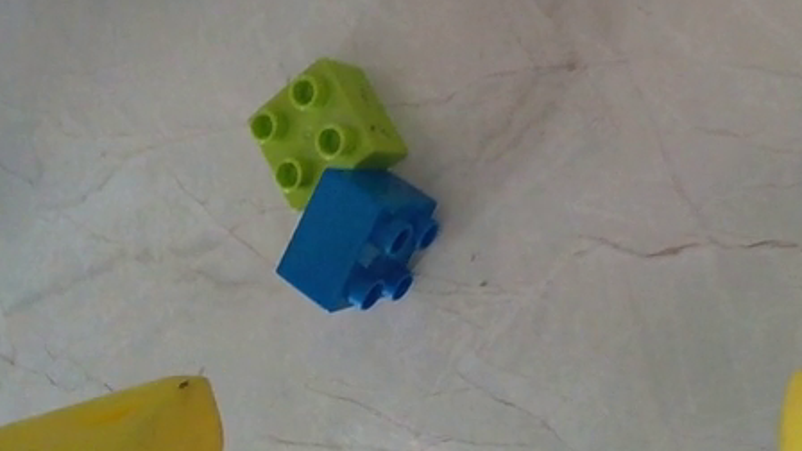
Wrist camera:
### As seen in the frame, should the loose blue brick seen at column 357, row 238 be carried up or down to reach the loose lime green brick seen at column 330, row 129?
up

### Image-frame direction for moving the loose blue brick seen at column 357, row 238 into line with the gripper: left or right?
right

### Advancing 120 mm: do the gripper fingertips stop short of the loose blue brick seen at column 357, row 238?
no

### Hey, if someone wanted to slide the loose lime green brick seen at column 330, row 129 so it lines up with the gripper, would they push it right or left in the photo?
right

